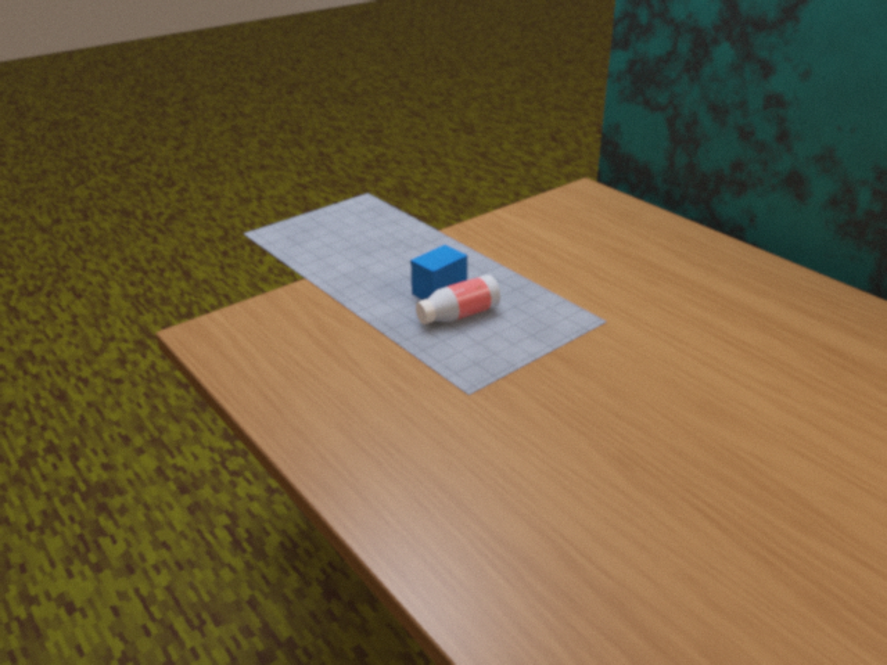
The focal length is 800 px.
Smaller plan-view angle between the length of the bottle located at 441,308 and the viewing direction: 59 degrees
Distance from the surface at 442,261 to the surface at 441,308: 9 centimetres
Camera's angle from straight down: 56 degrees
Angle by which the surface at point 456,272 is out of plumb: 0 degrees
